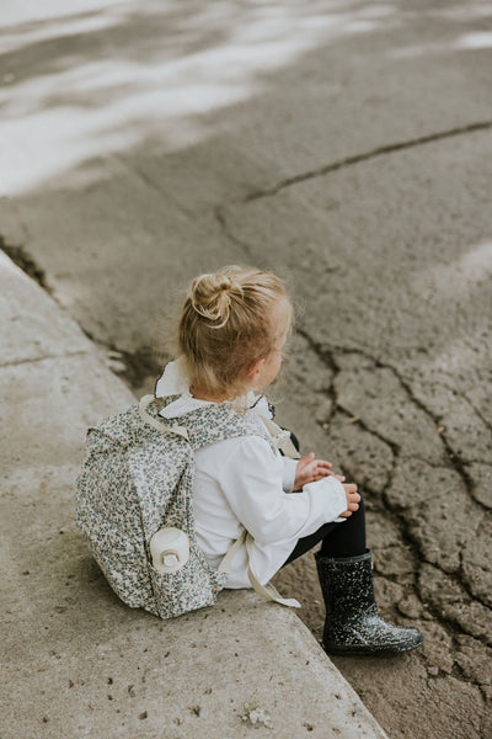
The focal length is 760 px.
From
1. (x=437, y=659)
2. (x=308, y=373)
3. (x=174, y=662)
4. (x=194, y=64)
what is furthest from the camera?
(x=194, y=64)

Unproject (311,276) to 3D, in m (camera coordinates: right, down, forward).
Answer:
(0.31, -0.43, 3.54)

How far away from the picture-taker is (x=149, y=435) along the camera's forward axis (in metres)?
1.72

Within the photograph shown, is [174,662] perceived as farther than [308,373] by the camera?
No

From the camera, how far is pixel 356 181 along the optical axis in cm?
422

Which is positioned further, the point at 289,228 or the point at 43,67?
the point at 43,67

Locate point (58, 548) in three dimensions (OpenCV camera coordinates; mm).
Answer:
(-492, 469, 1989)

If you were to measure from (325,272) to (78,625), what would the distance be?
7.24 feet

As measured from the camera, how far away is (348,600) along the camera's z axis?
6.48ft

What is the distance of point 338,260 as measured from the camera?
364 cm

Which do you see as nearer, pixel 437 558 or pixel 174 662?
pixel 174 662

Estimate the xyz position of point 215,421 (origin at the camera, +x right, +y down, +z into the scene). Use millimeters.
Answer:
(-66, 115, 1665)

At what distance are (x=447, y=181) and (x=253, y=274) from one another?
2.81 metres

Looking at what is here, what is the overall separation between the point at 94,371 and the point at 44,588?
37.6 inches

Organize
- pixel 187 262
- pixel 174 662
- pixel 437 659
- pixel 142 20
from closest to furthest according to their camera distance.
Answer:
1. pixel 174 662
2. pixel 437 659
3. pixel 187 262
4. pixel 142 20

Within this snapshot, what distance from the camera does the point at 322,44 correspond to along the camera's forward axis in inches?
235

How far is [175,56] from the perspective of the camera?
600cm

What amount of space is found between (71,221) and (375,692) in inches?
117

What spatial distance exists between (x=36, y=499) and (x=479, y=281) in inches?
87.1

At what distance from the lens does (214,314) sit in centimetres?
158

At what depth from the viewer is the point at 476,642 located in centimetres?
203

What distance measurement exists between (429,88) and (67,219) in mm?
2673

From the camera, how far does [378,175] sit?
425 cm
